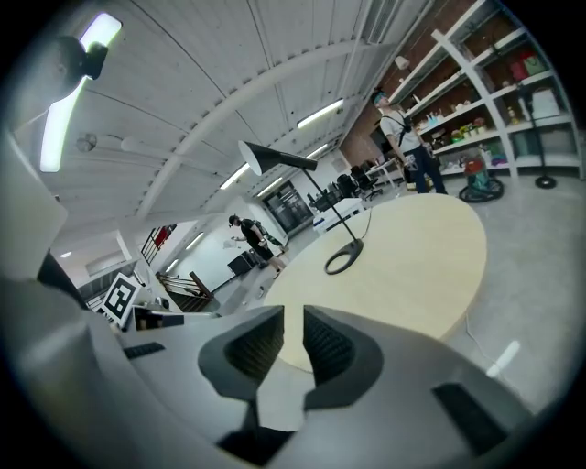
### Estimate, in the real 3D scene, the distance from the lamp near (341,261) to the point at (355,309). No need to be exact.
26 cm

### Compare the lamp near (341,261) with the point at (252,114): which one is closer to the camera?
The lamp near (341,261)

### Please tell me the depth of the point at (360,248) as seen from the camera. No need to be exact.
52 cm

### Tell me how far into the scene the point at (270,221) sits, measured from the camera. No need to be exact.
505 cm

